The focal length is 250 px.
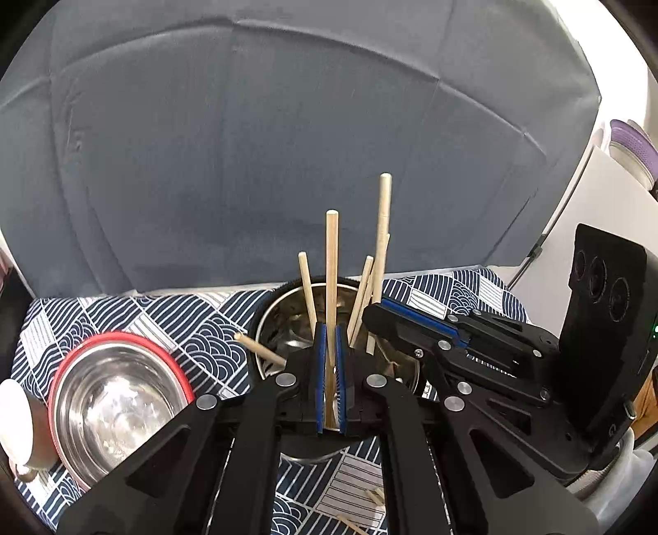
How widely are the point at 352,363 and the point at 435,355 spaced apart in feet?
0.146

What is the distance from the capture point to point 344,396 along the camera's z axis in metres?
0.074

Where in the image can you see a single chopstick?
[331,263]

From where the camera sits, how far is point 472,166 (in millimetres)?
302

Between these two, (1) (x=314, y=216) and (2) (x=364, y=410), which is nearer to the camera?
(2) (x=364, y=410)

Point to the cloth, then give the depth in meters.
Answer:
[185, 324], 0.280 meters

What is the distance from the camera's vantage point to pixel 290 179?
248mm

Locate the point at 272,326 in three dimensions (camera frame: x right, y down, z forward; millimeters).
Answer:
(-34, 35, 148)

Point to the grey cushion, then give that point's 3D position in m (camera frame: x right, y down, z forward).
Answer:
[287,143], at (-0.039, -0.118, 0.219)

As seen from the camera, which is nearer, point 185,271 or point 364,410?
point 364,410

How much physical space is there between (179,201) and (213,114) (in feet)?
0.317

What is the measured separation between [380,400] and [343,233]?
27.1 centimetres

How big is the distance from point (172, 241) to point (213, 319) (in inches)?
4.41

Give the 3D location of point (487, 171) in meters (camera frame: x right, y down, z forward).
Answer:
(0.247, -0.150, 0.316)

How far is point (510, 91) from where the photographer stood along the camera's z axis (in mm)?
217

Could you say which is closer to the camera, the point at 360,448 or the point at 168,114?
the point at 168,114

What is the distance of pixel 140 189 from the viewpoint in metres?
0.193

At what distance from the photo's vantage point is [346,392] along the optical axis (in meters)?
0.075

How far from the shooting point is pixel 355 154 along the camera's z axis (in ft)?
0.814

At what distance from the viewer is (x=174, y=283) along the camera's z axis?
29.8 centimetres
